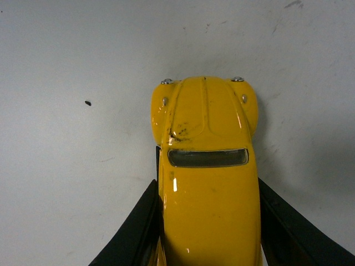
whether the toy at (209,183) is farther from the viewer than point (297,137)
no
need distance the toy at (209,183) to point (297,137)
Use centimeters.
6.3 centimeters
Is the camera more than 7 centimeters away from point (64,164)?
yes
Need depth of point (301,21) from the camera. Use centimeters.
11.5 centimeters
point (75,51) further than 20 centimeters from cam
no
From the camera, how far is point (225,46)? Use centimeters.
11.5 centimeters
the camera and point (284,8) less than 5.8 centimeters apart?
no
